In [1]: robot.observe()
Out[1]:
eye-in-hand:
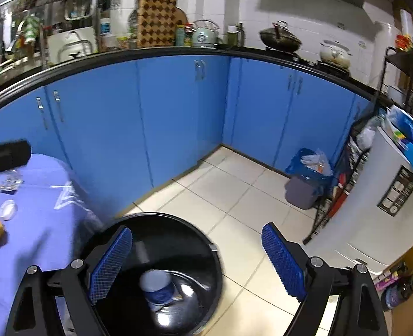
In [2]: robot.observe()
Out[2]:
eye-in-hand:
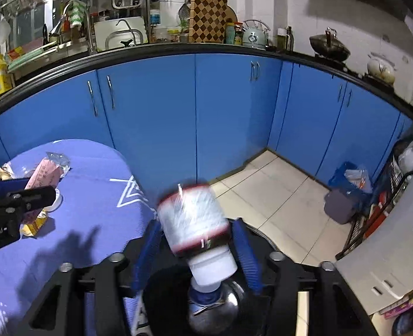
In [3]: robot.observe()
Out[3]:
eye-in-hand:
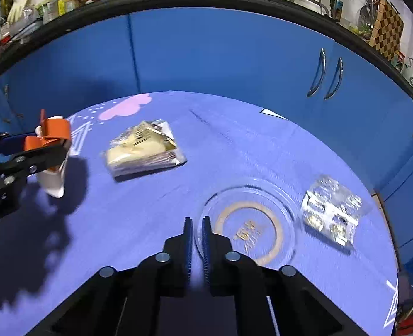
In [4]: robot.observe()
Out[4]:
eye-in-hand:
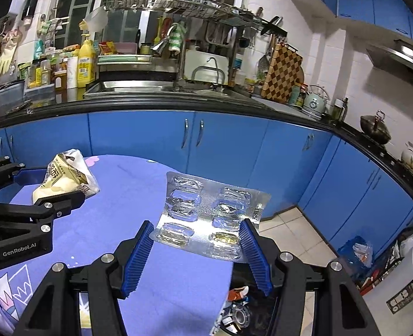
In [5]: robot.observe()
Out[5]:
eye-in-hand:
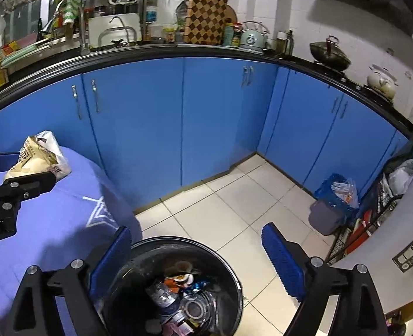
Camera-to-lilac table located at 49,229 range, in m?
Approximately 0.181 m.
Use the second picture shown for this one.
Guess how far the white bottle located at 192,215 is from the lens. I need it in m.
I'd estimate 0.102 m.
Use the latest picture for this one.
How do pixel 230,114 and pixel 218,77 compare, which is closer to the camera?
Pixel 218,77 is the nearer one.
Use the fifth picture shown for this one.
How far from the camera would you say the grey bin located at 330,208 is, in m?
Estimated at 0.793 m.
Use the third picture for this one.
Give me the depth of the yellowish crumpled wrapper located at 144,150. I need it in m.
0.149 m.
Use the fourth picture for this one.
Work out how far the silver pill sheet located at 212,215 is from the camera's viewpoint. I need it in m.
0.120 m from the camera.
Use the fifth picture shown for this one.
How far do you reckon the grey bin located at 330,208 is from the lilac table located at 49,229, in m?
I'd say 1.107 m.
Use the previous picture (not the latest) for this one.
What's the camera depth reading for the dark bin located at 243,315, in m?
Maybe 0.436 m.
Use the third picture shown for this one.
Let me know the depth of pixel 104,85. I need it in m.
Maybe 0.272 m.
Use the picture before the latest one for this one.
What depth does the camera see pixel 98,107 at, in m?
It's 0.473 m away.
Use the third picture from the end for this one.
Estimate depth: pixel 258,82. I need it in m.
I'd estimate 0.299 m.
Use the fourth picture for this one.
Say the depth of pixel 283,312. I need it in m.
Estimated at 0.042 m.
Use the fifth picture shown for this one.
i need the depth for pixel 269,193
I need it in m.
That's 1.125 m.
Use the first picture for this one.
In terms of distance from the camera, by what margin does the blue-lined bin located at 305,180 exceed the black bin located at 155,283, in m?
Something like 0.545 m.
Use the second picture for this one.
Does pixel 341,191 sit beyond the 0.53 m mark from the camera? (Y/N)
Y
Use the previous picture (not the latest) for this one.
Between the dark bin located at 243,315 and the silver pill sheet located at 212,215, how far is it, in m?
I'd say 0.560 m.
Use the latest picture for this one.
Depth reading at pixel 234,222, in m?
That's 0.933 m.
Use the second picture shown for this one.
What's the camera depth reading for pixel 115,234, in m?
Somewhere near 0.174 m.
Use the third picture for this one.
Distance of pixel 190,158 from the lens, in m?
The camera is 0.179 m from pixel 190,158.
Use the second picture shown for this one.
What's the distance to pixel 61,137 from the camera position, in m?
Close to 0.418 m.
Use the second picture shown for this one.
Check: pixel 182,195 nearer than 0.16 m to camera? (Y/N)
Y
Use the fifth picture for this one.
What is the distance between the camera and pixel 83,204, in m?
Pixel 83,204 sits about 0.229 m away.
